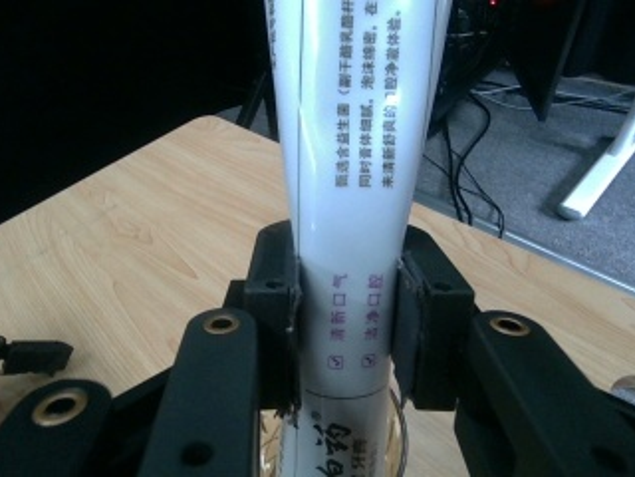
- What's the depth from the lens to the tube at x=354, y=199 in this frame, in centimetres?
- It's about 8.0 cm away.
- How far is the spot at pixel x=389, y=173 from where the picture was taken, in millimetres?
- 80 mm or so.
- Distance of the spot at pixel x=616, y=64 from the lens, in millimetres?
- Looks like 1747 mm.
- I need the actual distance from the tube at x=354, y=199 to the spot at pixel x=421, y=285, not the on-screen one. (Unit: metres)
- Best guess: 0.020 m.
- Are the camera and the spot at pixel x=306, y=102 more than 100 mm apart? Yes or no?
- no
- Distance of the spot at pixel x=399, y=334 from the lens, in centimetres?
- 8.8 cm or so.
